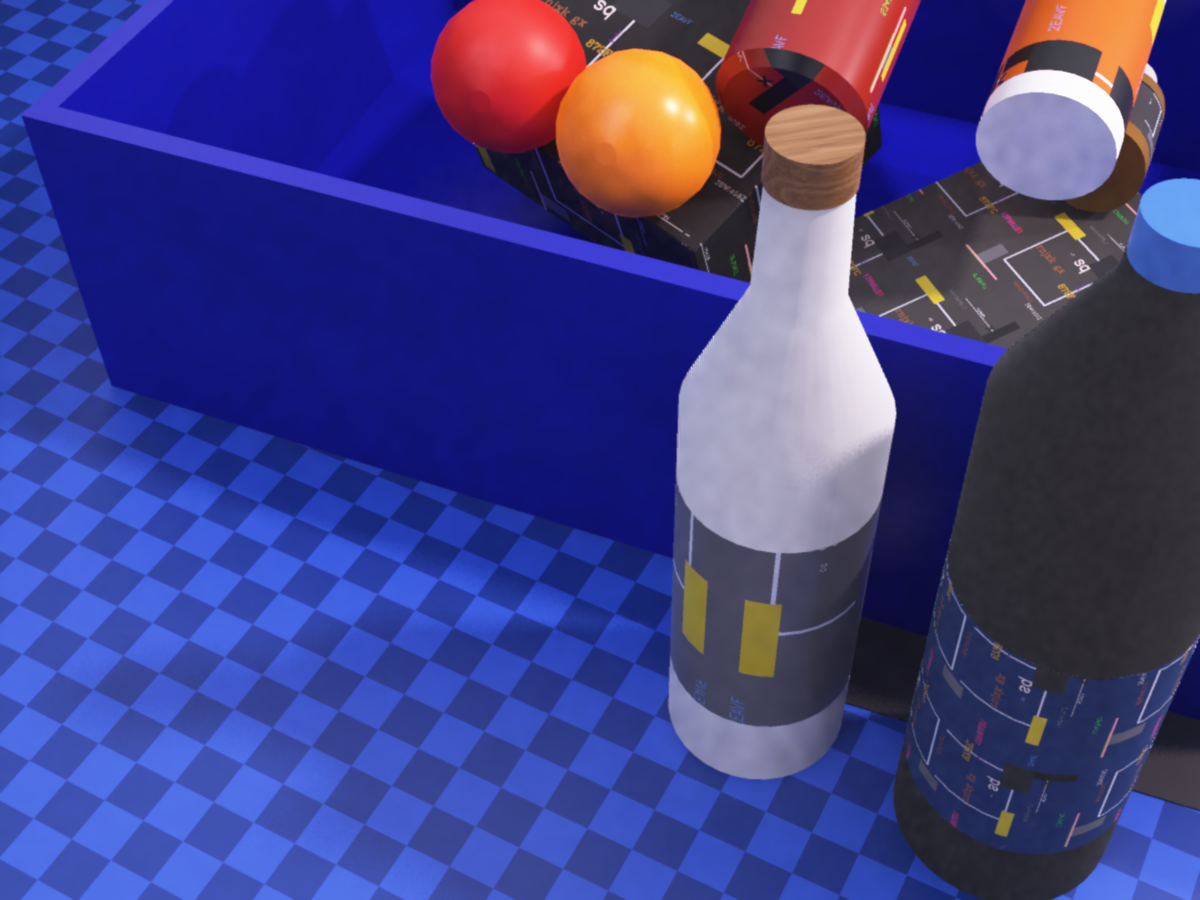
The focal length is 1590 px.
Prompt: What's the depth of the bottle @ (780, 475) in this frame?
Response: 53.3 centimetres

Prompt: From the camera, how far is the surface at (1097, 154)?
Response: 71.7 centimetres

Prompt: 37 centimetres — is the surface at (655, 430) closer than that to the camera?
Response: nope

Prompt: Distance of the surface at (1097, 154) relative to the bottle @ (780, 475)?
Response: 28.4 centimetres

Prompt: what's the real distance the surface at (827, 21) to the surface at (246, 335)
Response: 30.8 centimetres

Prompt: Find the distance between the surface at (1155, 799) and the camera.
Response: 66.2 centimetres

